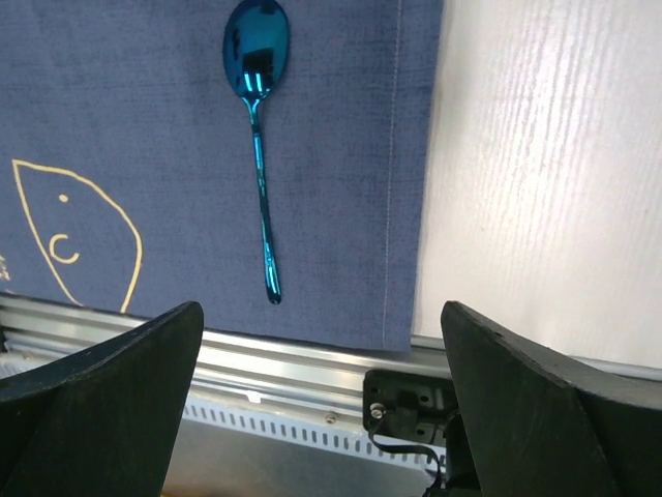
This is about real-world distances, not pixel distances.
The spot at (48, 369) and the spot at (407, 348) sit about 258 millimeters from each other.
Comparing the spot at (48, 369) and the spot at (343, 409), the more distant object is the spot at (343, 409).
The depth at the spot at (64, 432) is 72 millimeters.
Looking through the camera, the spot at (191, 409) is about 424 millimeters away.
